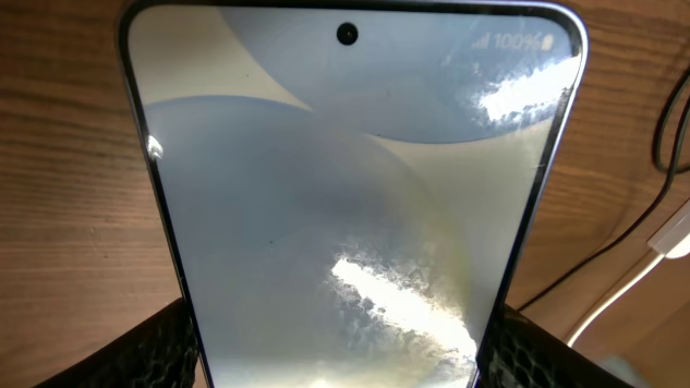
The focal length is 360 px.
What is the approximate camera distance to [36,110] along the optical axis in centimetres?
14.1

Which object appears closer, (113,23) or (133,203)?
(113,23)

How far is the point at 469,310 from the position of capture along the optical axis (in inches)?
3.27

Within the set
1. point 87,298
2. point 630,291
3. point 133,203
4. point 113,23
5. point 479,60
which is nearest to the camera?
point 479,60

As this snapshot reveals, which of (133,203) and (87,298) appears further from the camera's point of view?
(87,298)

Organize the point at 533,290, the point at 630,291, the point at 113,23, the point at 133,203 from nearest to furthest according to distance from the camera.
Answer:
the point at 113,23 → the point at 133,203 → the point at 533,290 → the point at 630,291

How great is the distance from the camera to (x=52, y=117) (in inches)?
5.68

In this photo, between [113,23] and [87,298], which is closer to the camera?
[113,23]

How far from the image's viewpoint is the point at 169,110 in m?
0.063

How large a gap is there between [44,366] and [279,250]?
0.252m

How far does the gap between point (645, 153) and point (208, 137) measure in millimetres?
384

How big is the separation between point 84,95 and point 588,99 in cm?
29.5

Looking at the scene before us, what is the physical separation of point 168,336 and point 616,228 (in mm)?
455

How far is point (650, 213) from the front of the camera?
1.229 ft

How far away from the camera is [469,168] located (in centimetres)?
6.5

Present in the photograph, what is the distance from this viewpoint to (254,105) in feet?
0.201

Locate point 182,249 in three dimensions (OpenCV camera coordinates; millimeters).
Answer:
(-35, 12, 76)

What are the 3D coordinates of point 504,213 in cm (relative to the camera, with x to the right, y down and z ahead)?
(3.1, 0.4, 7.0)

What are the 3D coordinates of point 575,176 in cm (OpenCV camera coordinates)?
(19.4, -1.5, 29.5)

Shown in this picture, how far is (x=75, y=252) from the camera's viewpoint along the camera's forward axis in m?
0.184

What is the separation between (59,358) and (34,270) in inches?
3.16

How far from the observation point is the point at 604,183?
318 millimetres
